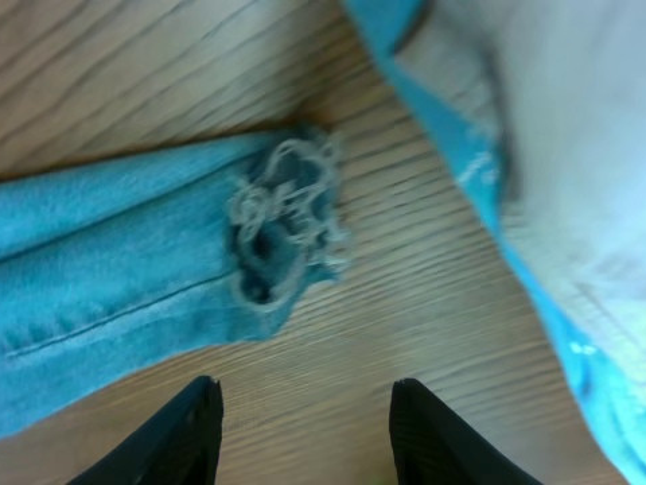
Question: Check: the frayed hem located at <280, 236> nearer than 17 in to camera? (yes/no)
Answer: Yes.

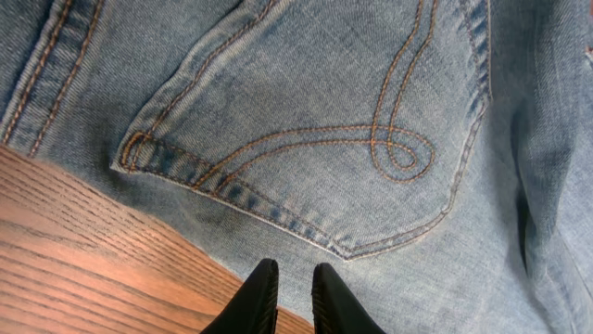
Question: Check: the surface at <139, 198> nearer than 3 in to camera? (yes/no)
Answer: No.

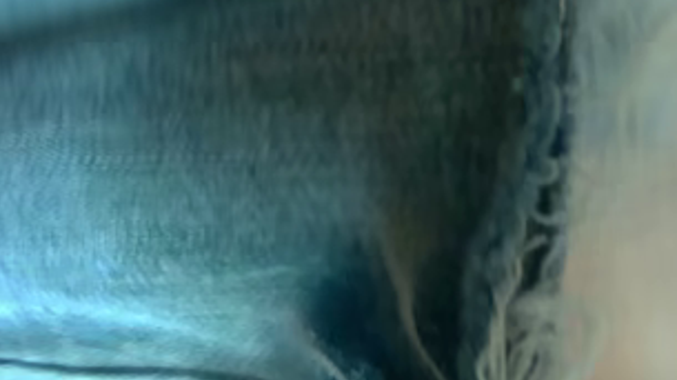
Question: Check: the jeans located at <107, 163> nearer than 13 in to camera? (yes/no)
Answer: Yes.

